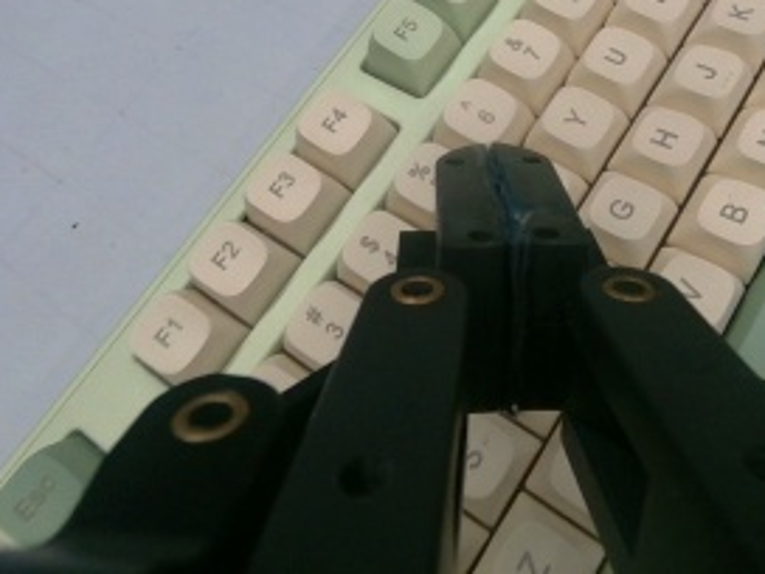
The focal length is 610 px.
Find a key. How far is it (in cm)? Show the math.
Location: (625, 201)
Edge pixels: (588, 197), (660, 240)
Apparent span = √((660 - 588)² + (240 - 197)²) = 84 px
Actual span ≈ 1.7 cm
Depth = focal length × actual span / apparent span = 610 × 1.7 / 84 = 12.3 cm
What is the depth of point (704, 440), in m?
0.06
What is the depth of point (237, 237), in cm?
12.9
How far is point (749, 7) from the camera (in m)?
0.14
